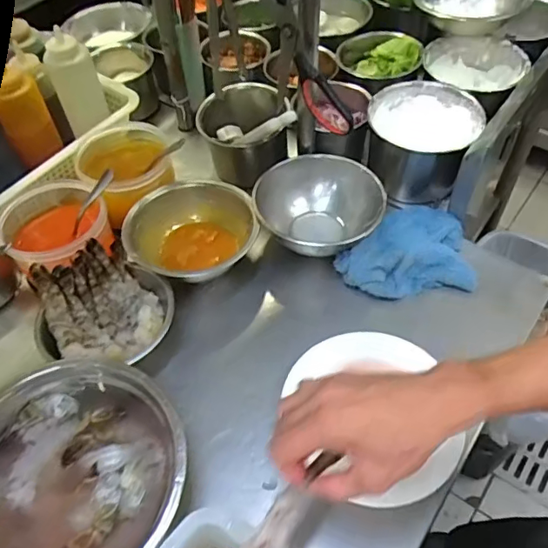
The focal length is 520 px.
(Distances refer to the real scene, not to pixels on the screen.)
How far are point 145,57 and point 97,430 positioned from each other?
656 mm

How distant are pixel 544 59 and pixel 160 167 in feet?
1.823

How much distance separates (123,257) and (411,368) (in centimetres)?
37.1

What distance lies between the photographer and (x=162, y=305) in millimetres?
635

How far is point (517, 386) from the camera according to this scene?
357 millimetres

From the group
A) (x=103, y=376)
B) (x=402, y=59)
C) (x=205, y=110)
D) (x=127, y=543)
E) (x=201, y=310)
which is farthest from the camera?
(x=402, y=59)

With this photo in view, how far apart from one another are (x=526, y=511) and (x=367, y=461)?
1178 millimetres

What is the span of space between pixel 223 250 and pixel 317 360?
20.8 cm

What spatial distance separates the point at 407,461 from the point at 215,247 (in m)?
0.428

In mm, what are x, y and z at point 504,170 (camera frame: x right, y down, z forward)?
(506, -226, 1144)

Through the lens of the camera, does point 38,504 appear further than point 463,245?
No

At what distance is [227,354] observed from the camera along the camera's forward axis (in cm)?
65.2

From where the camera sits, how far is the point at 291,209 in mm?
757

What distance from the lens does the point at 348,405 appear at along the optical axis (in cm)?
36.6

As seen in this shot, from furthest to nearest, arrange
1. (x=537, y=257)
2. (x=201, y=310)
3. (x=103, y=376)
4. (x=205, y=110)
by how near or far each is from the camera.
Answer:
(x=537, y=257) > (x=205, y=110) > (x=201, y=310) > (x=103, y=376)

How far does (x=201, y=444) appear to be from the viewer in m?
0.554

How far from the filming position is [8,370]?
698mm

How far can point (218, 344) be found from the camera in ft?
2.164

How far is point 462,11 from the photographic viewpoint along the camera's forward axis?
88.5 cm

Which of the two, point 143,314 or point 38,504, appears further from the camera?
point 143,314

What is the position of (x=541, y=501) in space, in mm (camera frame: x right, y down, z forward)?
(664, 565, 1295)

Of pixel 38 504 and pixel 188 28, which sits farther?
pixel 188 28

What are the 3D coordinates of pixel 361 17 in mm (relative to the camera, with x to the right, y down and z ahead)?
(158, -463, 942)
